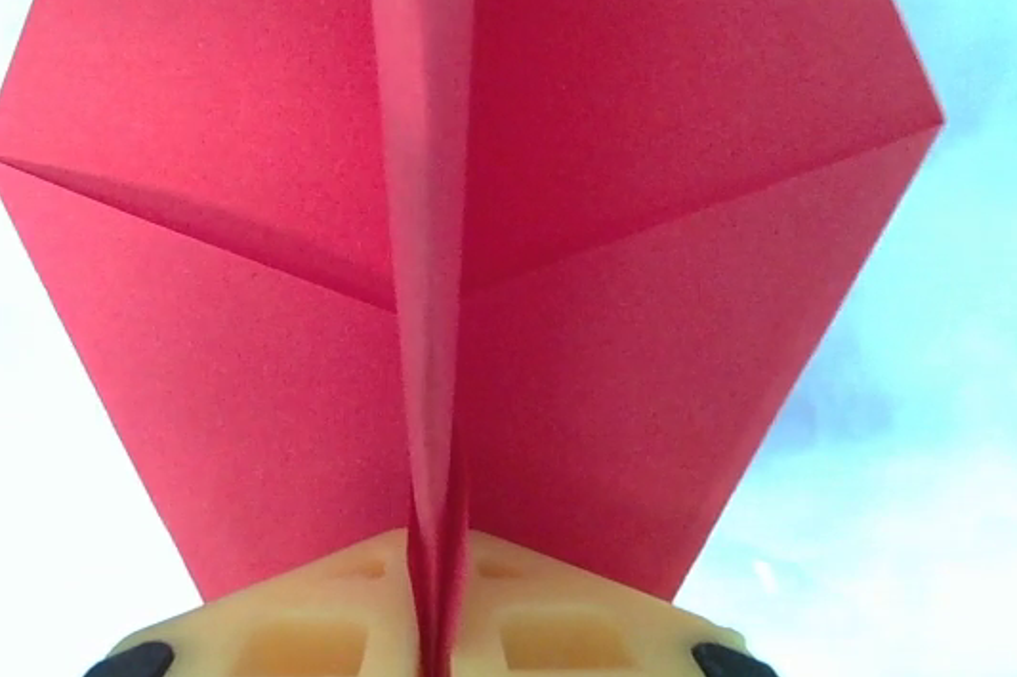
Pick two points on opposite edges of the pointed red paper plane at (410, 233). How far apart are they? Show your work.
True size ≈ 11.5 cm
Edges: (20, 233), (878, 233)
Apparent size = 878 − 20 = 858 px
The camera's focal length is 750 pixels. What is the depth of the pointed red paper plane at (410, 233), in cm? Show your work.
Distance from the camera = focal length × true size ÷ apparent size = 750 × 11.5 ÷ 858 = 10.1 cm
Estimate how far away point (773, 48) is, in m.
0.098
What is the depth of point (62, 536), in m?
0.127
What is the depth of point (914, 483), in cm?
11.4
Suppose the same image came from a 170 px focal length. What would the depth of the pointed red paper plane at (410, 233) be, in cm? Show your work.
Distance from the camera = focal length × true size ÷ apparent size = 170 × 11.5 ÷ 858 = 2.3 cm
